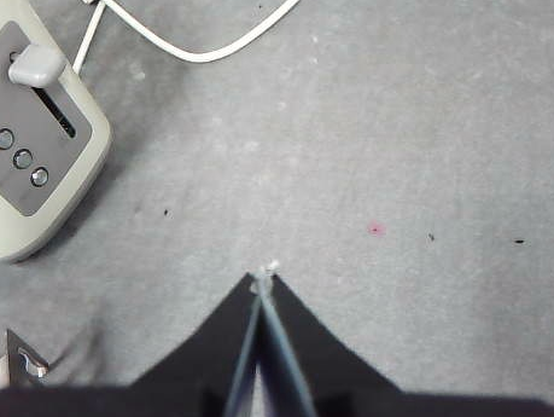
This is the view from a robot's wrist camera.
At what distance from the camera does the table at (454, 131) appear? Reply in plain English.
The table at (454, 131) sits 40.6 centimetres from the camera.
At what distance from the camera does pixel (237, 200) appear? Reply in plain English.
Pixel (237, 200) sits 41.2 centimetres from the camera.
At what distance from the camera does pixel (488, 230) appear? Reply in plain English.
Pixel (488, 230) sits 36.1 centimetres from the camera.
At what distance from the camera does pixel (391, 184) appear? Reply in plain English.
Pixel (391, 184) sits 39.3 centimetres from the camera.
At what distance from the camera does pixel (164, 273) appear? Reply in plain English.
Pixel (164, 273) sits 39.1 centimetres from the camera.
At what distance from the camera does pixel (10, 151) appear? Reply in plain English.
Pixel (10, 151) sits 34.7 centimetres from the camera.
